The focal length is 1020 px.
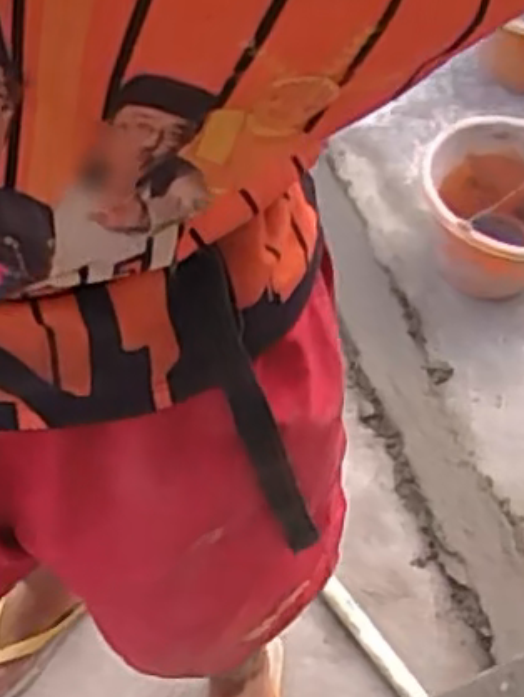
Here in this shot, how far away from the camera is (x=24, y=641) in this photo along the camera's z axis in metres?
1.222

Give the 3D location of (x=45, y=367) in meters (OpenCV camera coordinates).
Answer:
(-0.102, 0.010, 0.493)

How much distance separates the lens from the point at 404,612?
129.4 cm

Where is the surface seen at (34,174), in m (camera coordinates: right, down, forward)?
(-0.067, -0.051, 0.312)

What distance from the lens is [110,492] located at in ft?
1.910

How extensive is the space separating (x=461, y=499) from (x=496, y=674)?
692 mm

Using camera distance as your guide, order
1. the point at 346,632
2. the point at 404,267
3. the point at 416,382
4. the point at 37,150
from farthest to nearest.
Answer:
the point at 404,267, the point at 416,382, the point at 346,632, the point at 37,150

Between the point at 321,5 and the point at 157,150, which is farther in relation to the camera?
the point at 157,150

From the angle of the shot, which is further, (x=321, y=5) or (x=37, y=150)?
(x=37, y=150)

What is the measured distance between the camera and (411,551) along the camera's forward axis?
1.332 meters

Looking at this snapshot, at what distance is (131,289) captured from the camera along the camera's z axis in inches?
18.80

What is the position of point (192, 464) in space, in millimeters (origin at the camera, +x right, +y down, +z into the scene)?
(-39, 66, 575)

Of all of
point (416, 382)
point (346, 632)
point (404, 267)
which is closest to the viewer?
point (346, 632)

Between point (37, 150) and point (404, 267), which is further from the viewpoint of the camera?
point (404, 267)

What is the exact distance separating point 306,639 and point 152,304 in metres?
0.879

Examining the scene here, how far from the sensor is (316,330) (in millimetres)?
602

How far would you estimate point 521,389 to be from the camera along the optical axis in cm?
147.5

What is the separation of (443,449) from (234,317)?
93.0 cm

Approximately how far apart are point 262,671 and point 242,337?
78.6 cm

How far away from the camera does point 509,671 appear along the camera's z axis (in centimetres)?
65.6

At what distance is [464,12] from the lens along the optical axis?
286 mm

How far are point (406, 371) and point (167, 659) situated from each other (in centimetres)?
73.8

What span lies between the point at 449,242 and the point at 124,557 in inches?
42.06
